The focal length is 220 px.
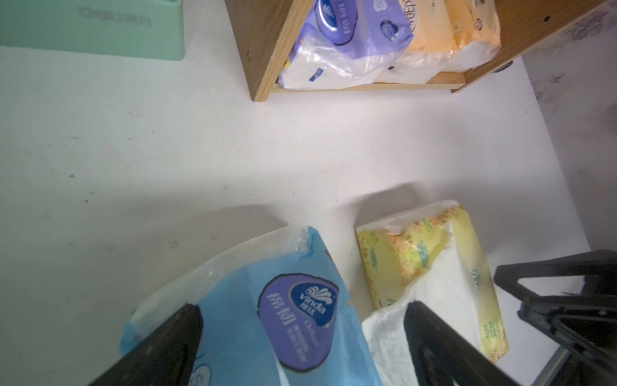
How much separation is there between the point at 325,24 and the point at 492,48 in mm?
247

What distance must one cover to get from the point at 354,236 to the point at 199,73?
178mm

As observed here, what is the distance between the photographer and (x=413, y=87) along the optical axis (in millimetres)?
268

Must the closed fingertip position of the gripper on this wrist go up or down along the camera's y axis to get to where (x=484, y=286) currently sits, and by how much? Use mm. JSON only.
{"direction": "down", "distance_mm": 22}

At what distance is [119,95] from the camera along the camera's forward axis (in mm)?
138

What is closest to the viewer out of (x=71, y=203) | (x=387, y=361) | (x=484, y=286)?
(x=71, y=203)

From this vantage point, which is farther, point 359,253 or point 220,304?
point 359,253

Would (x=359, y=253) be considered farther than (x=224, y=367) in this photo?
Yes

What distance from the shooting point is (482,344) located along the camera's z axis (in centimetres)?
16.8

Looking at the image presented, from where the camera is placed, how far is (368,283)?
191mm

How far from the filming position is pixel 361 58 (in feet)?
0.50

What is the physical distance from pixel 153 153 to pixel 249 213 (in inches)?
2.80

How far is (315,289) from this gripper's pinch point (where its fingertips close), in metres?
0.02

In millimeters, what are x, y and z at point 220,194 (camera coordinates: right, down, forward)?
(-60, 3, 153)

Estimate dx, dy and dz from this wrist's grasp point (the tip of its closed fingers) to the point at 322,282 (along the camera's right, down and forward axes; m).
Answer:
(0.010, -0.002, 0.027)

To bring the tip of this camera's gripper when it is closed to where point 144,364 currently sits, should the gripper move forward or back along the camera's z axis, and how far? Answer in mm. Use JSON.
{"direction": "back", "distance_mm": 33}

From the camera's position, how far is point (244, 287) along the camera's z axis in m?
0.11

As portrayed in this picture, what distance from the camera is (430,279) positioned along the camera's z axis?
0.15 m

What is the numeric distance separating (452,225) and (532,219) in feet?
1.08

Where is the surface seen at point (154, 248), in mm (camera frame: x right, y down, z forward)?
(-91, 33, 130)

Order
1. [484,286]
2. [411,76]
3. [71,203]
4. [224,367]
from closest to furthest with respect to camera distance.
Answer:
[224,367] < [71,203] < [484,286] < [411,76]

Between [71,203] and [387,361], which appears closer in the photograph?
[71,203]

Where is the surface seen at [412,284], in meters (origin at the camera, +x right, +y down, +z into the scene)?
(0.074, 0.060, 0.149)

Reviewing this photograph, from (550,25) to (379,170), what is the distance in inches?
9.70

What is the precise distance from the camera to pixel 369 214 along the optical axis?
0.682 feet

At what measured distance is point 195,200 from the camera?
0.476ft

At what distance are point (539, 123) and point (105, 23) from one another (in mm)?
720
